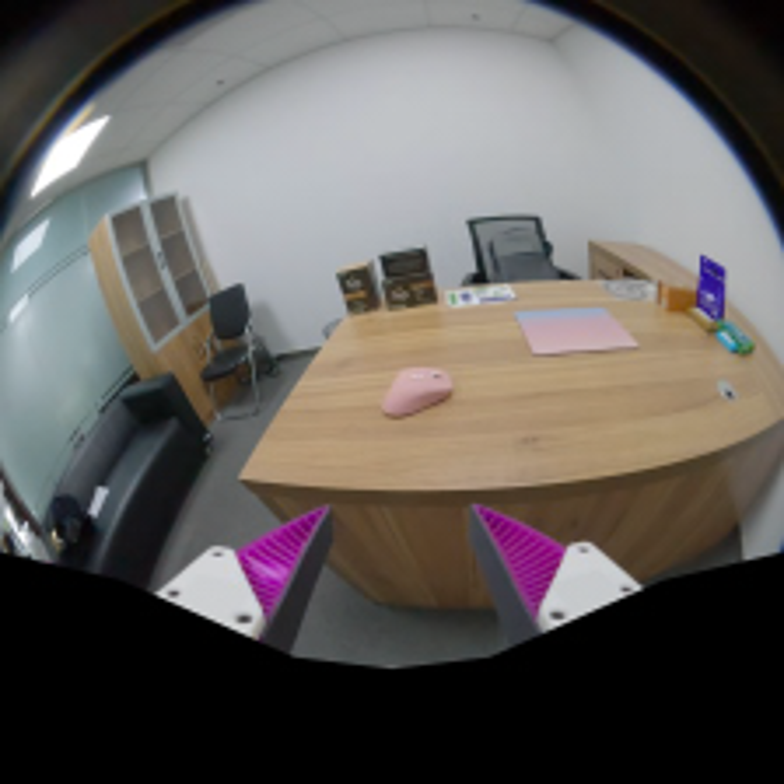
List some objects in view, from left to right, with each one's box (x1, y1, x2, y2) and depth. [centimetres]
- black chair: [200, 284, 280, 420]; 206.7 cm
- small brown box: [336, 262, 382, 315]; 87.6 cm
- black box: [378, 248, 430, 276]; 80.6 cm
- pink computer mouse: [382, 368, 452, 416]; 49.3 cm
- small brown box: [382, 273, 438, 312]; 84.5 cm
- black office chair: [462, 214, 578, 287]; 134.2 cm
- pink mouse pad: [514, 308, 637, 354]; 59.4 cm
- wooden cabinet: [588, 242, 672, 280]; 116.6 cm

